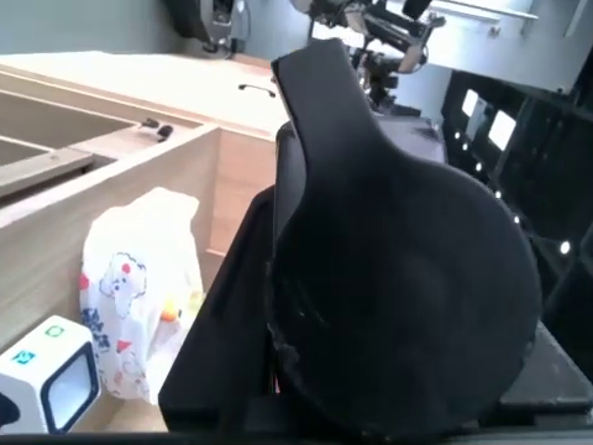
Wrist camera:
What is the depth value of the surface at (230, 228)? It's roughly 39.5 inches from the lens.
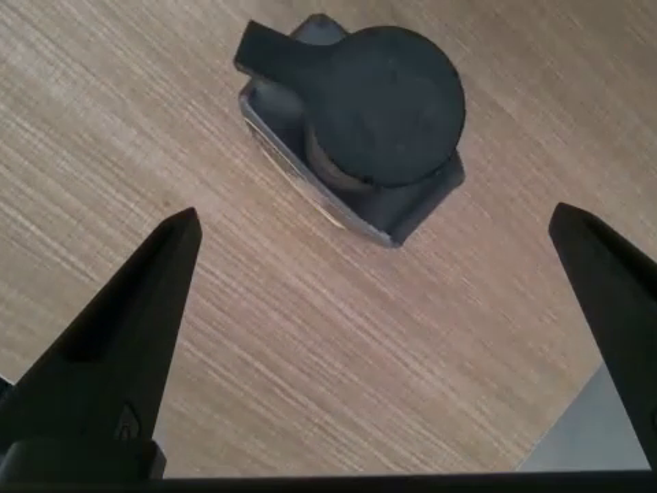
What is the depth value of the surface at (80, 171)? It's roughly 7.6 inches from the lens.
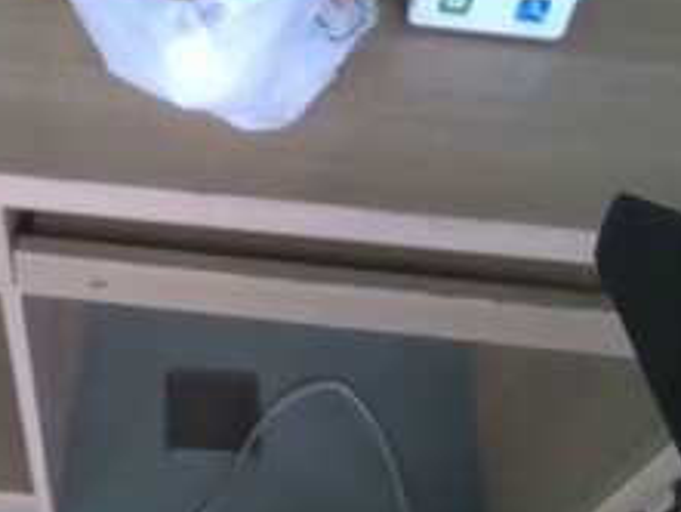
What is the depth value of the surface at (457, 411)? It's roughly 49.5 inches from the lens.
